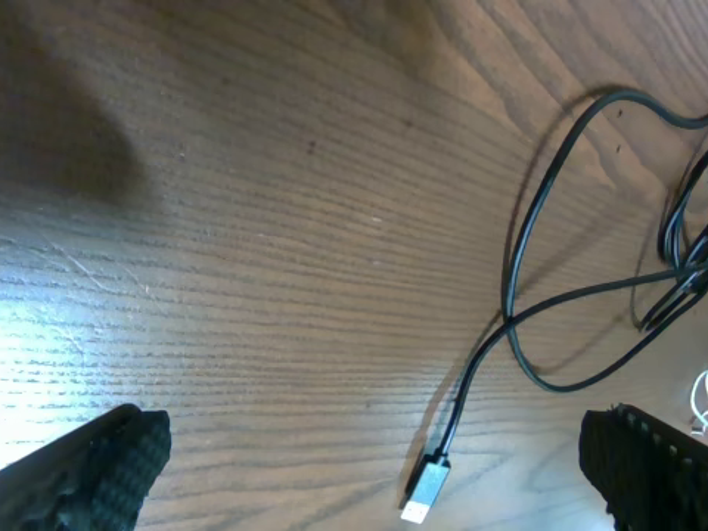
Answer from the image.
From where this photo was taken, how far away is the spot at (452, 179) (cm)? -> 18.9 centimetres
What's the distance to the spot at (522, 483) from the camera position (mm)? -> 345 millimetres
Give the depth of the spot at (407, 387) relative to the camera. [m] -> 0.223 metres
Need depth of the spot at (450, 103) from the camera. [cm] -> 17.4 centimetres
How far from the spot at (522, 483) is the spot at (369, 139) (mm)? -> 299 millimetres
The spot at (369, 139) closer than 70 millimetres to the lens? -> No
